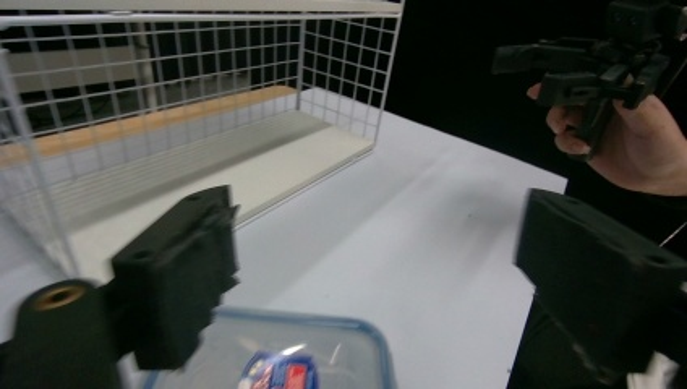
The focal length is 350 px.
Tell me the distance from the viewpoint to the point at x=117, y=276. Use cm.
roughly 6.3 cm

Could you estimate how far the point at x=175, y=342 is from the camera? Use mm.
roughly 67 mm

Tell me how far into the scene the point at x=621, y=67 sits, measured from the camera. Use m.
roughly 0.293 m

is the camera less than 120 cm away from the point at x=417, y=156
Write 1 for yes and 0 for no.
1

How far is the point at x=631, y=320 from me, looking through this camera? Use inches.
roughly 2.5 in

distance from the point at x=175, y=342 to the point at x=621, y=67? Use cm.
roughly 37.4 cm

